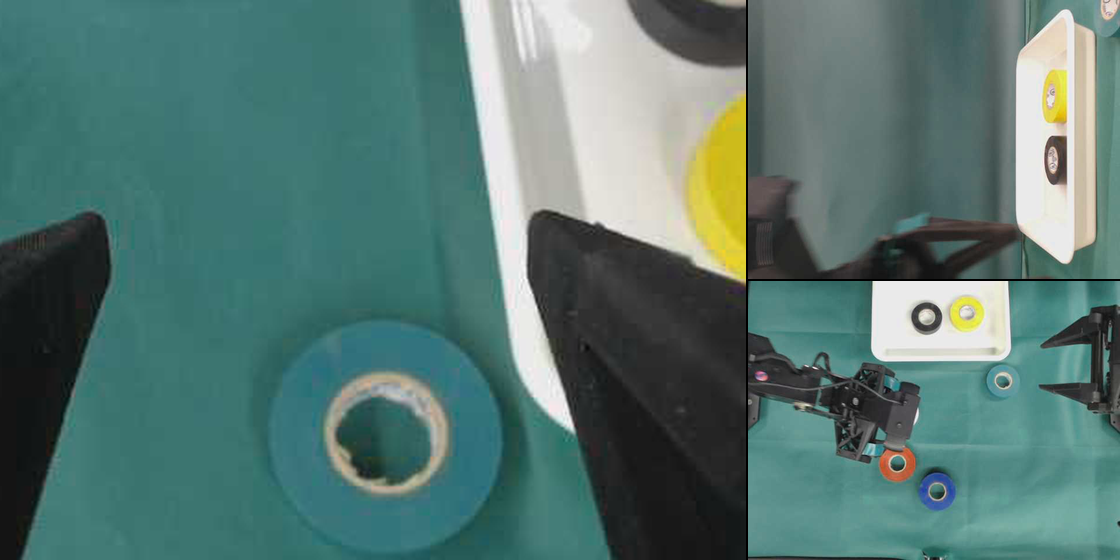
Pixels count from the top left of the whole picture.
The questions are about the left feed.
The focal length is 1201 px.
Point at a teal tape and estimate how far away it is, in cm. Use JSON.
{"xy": [305, 459], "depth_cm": 35.7}
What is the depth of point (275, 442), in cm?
35.9
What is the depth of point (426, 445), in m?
0.373
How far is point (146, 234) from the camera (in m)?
0.401
